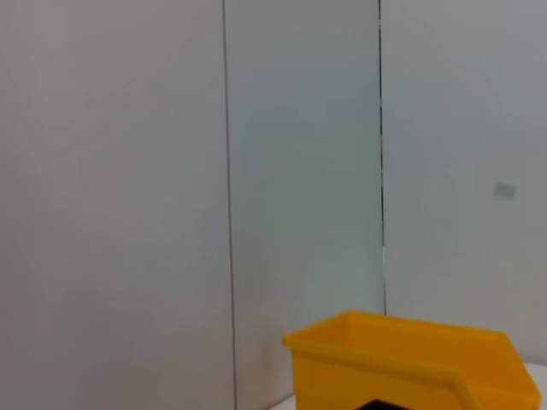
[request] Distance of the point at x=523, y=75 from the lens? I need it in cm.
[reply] Around 78.5cm.
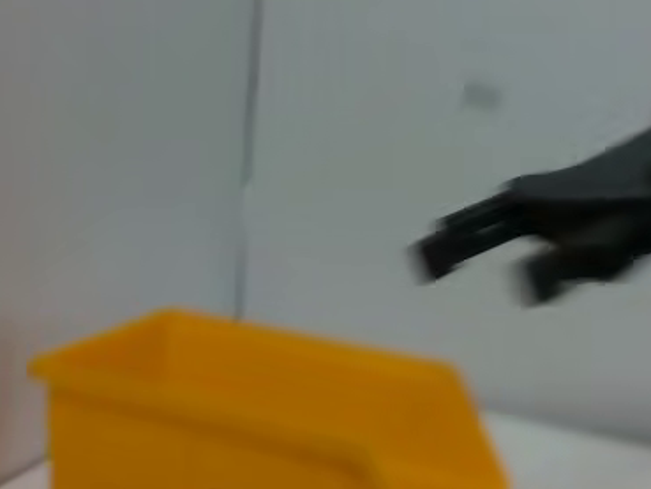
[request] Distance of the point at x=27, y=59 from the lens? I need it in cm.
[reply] Around 63.2cm.
